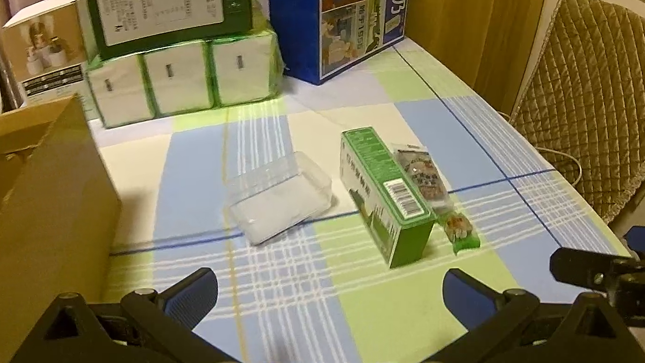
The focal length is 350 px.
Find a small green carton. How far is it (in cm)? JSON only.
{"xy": [387, 194], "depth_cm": 25.8}
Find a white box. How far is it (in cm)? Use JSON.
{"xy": [47, 45], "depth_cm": 32.2}
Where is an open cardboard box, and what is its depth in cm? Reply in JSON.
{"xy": [37, 189], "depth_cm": 16.2}
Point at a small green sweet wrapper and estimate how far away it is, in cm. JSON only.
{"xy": [459, 231], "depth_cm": 28.8}
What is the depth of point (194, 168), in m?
0.354
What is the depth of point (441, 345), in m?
0.224
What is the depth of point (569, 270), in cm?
15.2
